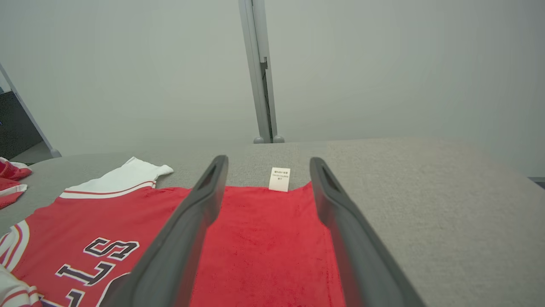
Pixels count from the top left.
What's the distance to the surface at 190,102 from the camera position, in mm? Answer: roughly 706 millimeters
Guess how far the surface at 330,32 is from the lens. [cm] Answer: roughly 55.0 centimeters
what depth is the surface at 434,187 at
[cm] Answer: roughly 26.3 centimeters
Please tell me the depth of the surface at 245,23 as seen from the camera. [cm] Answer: roughly 56.8 centimeters
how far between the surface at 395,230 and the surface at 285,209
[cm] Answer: roughly 12.0 centimeters
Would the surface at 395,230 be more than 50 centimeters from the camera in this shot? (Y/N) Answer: N
